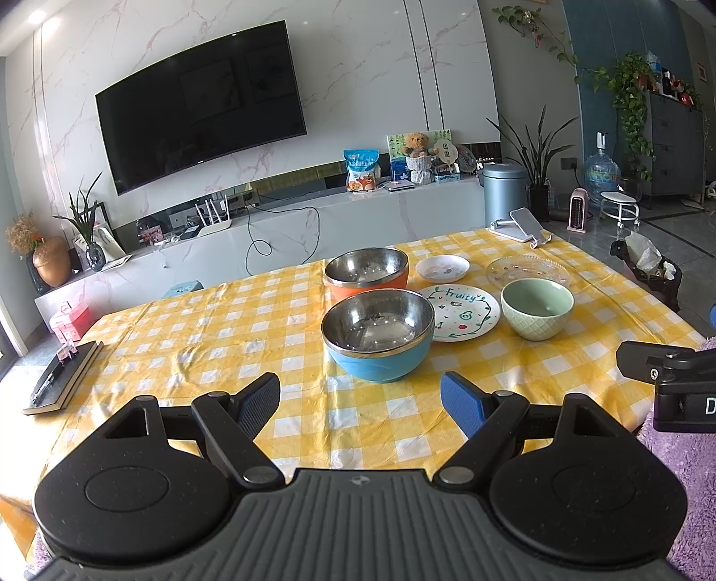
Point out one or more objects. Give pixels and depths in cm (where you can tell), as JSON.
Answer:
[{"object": "clear glass plate", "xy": [527, 271]}, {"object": "orange steel-lined bowl", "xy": [367, 272]}, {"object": "small white dish", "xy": [442, 268], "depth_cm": 61.0}, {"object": "yellow checked tablecloth", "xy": [215, 330], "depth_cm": 55.6}, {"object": "dark notebook", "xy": [60, 377]}, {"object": "green ceramic bowl", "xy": [537, 308]}]

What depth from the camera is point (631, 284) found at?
443mm

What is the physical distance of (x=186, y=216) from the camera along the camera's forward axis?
1.826 meters

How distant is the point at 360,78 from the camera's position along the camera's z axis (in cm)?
161.2

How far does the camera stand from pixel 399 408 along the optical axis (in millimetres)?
344

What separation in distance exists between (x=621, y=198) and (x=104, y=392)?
2.573 metres

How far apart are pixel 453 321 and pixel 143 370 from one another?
0.510 m

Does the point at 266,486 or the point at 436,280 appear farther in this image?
the point at 436,280

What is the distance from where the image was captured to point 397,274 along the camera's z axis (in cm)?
46.7

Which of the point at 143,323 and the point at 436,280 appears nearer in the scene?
the point at 436,280

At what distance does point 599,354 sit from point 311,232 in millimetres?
1568

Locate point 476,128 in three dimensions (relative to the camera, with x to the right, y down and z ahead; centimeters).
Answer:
(74.1, -107.2, 181.9)

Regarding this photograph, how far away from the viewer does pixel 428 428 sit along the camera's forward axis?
31.3 cm

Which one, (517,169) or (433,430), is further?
(517,169)

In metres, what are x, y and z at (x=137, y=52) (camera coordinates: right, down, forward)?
(-1.359, -1.503, 1.267)

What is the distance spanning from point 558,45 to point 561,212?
1293 mm

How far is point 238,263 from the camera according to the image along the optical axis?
1.757 m

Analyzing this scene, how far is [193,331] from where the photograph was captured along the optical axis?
56.7 centimetres
